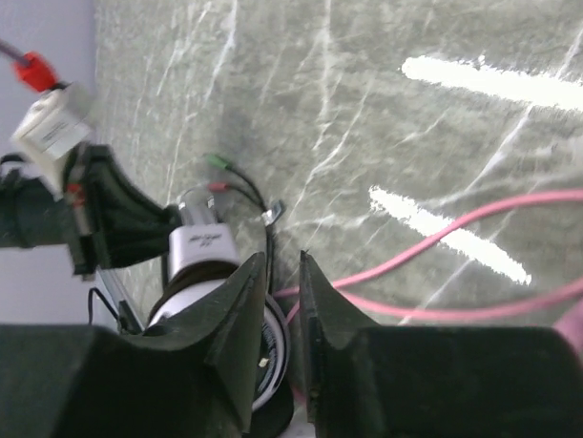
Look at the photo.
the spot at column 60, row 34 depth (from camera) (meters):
0.622
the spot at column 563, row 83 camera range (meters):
0.135
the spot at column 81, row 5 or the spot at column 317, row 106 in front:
spot at column 317, row 106
